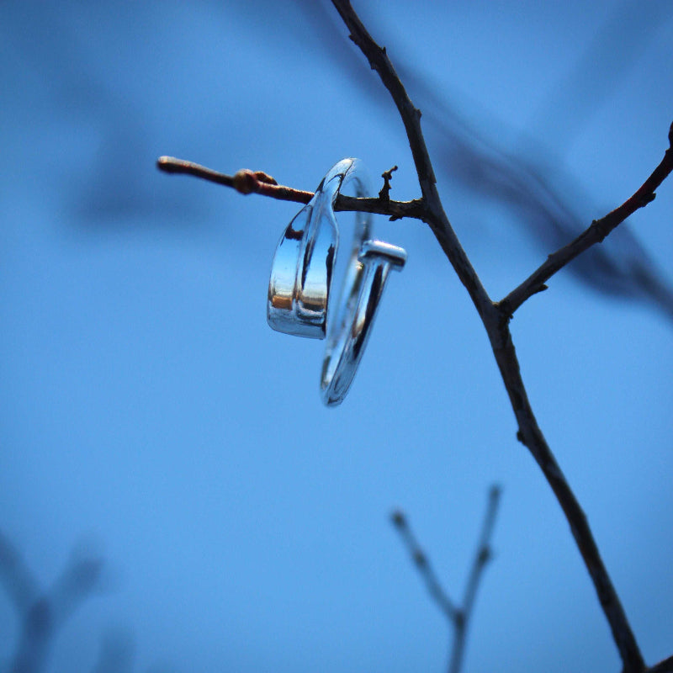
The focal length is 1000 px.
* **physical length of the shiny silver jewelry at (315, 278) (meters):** 0.022
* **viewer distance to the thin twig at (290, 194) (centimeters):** 8.5
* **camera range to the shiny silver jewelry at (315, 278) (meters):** 0.089
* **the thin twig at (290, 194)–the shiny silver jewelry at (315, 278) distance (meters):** 0.008
